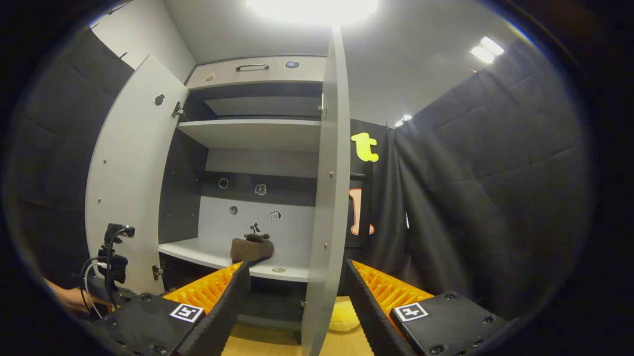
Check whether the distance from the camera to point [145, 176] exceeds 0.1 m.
yes
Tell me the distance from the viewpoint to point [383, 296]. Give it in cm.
about 8.9 cm
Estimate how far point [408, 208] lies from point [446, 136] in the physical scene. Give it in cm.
about 54.9 cm
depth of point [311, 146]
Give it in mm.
about 700 mm
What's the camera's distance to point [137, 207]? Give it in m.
about 0.330 m
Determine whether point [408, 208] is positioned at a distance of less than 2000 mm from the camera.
yes
